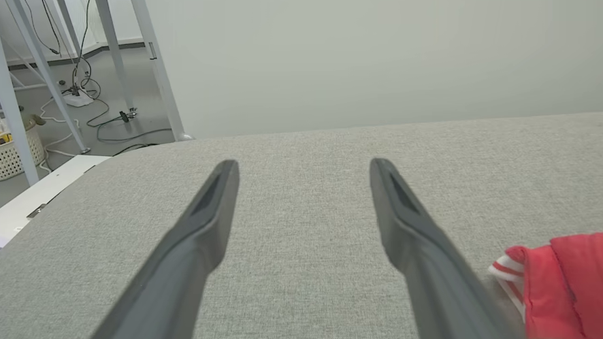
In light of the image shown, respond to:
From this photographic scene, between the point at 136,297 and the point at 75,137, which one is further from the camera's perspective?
the point at 75,137

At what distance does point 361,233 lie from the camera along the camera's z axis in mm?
286

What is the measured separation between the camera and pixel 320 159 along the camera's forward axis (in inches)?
15.46

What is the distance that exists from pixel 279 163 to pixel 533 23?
1.731ft

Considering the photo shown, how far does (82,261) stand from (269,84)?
18.93 inches

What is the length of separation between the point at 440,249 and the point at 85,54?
10.256ft

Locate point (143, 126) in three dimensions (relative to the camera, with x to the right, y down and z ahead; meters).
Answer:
(-0.718, -0.198, 1.469)

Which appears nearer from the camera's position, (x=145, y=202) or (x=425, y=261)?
(x=425, y=261)

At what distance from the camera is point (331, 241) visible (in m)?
0.28

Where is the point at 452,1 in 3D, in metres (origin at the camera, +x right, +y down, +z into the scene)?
(0.262, -0.292, 0.556)

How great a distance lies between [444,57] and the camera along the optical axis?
614 mm

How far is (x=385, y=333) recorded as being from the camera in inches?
8.60

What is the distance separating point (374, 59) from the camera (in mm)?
628

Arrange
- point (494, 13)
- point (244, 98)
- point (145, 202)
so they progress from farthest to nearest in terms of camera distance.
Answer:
point (244, 98)
point (494, 13)
point (145, 202)

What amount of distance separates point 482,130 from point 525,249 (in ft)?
0.85

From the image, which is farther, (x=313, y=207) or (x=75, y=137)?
(x=75, y=137)

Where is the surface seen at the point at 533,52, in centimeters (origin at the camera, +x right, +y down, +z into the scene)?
(42.4, -21.3, 59.2)

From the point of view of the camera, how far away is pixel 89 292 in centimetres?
27.0

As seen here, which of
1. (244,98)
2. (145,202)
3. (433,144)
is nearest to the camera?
(145,202)

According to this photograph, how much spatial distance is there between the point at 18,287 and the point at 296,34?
547 millimetres

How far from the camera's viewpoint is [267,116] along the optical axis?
0.72 meters

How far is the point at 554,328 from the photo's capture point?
0.19m

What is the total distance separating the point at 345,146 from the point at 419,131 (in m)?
0.10
